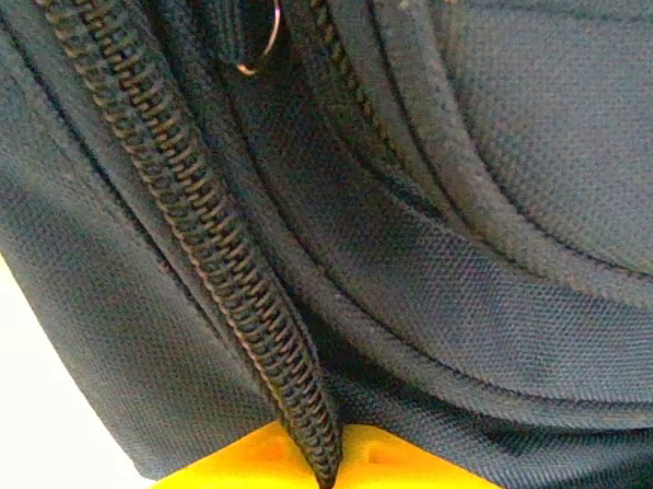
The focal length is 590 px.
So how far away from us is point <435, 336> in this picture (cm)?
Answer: It's about 8.5 centimetres away.
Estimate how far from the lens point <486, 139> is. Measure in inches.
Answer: Looks like 2.7 inches.
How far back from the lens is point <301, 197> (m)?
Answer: Point <301, 197> sits about 0.080 metres away.
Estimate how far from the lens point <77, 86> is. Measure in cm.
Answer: It's 6.8 centimetres away.
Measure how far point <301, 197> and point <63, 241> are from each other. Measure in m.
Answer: Approximately 0.037 metres.
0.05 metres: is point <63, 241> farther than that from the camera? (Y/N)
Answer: Y
